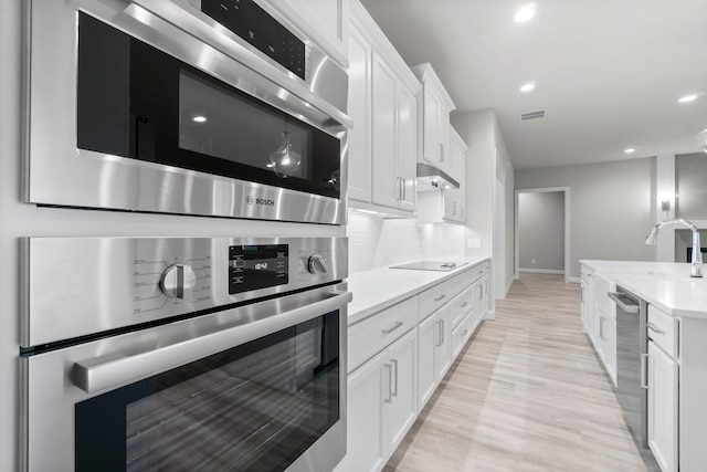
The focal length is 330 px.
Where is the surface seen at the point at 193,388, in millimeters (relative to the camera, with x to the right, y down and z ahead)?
(-278, 265, 572)

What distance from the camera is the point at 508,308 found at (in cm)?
500

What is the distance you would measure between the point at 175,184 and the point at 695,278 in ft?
10.6

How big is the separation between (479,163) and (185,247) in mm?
4517

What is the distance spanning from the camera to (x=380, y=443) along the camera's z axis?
54.6 inches

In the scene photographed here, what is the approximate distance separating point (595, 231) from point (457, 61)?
6686mm

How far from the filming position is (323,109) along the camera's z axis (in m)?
0.87

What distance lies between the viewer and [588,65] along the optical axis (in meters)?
3.35

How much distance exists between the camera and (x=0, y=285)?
36cm

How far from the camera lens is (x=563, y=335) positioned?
12.1 feet

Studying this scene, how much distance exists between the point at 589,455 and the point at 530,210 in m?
8.94

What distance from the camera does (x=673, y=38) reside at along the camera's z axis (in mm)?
2875

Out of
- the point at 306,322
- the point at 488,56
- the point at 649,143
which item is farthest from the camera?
the point at 649,143

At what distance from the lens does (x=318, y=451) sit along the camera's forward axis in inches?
33.8

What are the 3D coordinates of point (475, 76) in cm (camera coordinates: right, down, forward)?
(133, -173, 358)

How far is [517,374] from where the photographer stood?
8.86ft

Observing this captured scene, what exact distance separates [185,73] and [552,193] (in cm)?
1041

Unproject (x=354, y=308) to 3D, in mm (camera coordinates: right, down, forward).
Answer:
(2, 264, 1191)

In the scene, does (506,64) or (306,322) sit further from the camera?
(506,64)

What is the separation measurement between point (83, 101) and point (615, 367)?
291cm

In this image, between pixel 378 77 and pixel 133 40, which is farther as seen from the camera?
pixel 378 77

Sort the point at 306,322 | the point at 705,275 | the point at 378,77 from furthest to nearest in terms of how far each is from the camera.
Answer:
1. the point at 705,275
2. the point at 378,77
3. the point at 306,322

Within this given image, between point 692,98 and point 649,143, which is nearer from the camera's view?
point 692,98
